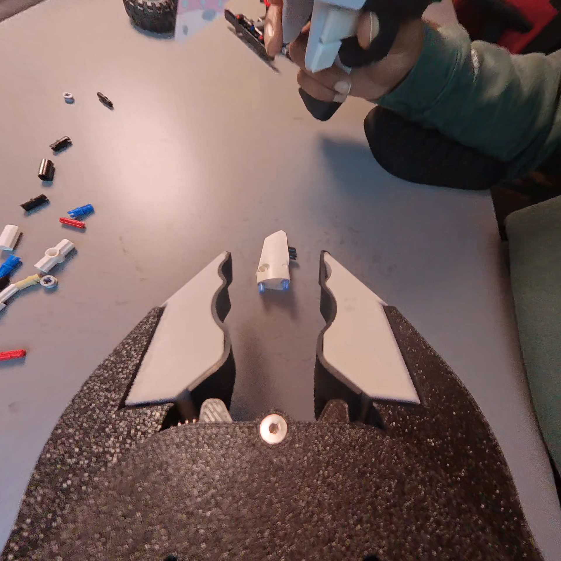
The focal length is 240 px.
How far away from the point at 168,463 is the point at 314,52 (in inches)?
8.89

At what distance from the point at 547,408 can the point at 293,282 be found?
20.9 centimetres

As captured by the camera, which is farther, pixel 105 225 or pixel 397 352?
pixel 105 225

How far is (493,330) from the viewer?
0.219 m

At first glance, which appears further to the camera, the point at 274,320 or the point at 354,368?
the point at 274,320

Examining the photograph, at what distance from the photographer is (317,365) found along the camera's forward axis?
0.081 meters

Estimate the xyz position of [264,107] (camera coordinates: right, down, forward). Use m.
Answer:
(-0.019, -0.205, 0.280)

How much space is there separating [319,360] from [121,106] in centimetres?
30.2

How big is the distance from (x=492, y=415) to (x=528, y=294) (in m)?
0.114

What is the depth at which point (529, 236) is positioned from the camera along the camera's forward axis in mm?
233

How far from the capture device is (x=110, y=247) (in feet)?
0.567

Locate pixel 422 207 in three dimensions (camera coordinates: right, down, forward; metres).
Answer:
(0.162, -0.083, 0.268)

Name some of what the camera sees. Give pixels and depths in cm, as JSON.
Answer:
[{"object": "grey table", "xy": [197, 157], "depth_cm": 22.6}, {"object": "partly built chassis", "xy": [249, 30], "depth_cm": 31.2}]

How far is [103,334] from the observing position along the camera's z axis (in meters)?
0.150

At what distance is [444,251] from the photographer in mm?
248

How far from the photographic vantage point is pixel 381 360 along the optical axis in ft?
0.237

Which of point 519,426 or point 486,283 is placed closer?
point 519,426

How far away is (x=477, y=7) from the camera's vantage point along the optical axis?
60.2 centimetres
